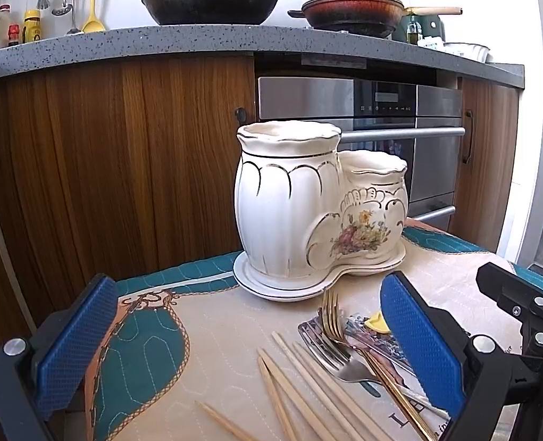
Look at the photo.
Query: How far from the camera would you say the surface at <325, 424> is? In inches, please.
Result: Roughly 6.8 inches.
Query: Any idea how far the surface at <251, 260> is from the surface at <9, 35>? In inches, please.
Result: Roughly 35.3 inches.
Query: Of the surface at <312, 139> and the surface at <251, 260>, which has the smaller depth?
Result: The surface at <312, 139>.
